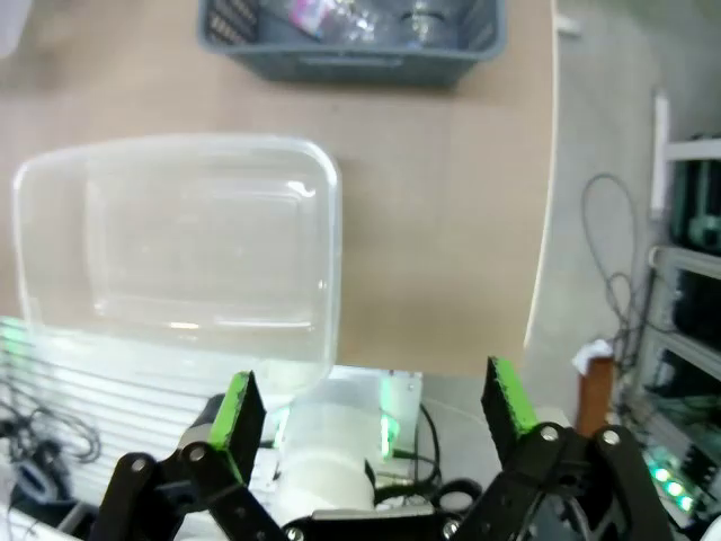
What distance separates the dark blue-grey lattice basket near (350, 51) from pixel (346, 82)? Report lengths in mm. 117 mm
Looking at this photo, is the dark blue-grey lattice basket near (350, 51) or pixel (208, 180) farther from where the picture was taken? Pixel (208, 180)
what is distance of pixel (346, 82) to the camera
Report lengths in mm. 361 mm
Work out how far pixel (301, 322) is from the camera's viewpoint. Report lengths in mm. 411 mm
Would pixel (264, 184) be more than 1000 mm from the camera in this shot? No
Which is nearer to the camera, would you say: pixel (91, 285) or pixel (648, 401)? Pixel (91, 285)
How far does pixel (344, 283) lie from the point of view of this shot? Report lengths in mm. 401 mm
